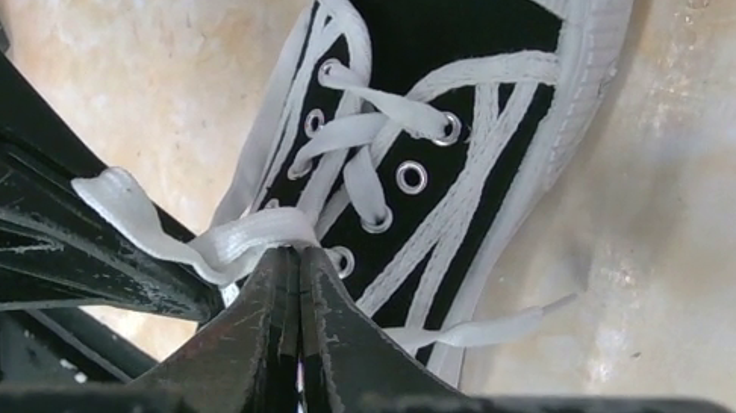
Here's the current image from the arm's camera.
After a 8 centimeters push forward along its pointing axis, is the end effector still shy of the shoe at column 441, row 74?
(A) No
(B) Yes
A
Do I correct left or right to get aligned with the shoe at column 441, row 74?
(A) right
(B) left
A
